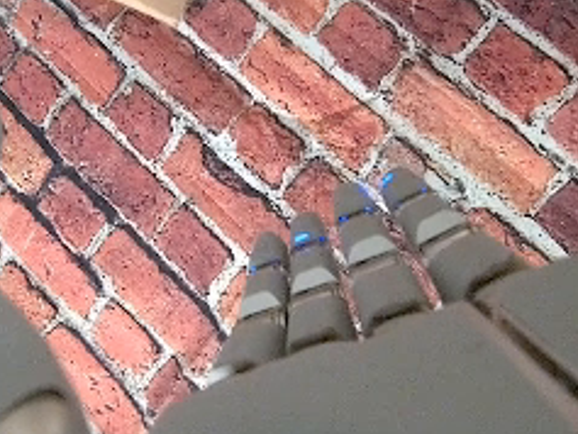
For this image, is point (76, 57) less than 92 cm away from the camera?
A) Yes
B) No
A) Yes
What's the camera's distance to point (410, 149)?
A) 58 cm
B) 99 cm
A) 58 cm
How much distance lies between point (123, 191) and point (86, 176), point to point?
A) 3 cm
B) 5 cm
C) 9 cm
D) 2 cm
B) 5 cm
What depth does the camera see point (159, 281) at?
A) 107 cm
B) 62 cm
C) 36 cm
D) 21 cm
B) 62 cm
